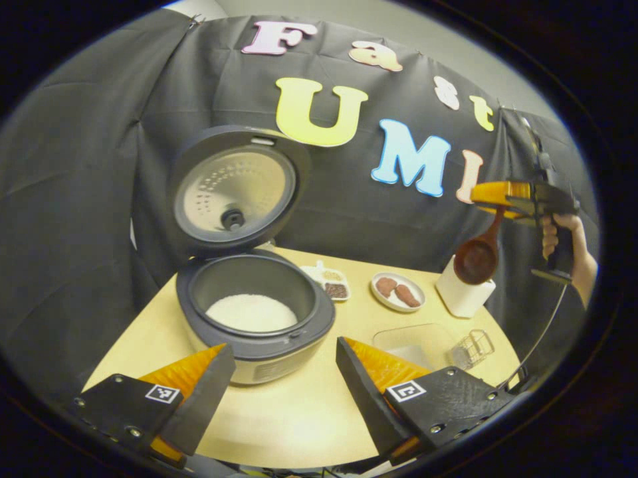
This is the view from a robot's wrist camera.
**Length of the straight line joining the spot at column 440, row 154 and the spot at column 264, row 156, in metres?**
approximately 0.902 meters

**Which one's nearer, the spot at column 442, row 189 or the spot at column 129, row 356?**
the spot at column 129, row 356

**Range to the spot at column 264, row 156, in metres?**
approximately 0.302 meters

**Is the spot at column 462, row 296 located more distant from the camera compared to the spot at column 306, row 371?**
yep

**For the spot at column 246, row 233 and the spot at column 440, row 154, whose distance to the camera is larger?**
the spot at column 440, row 154

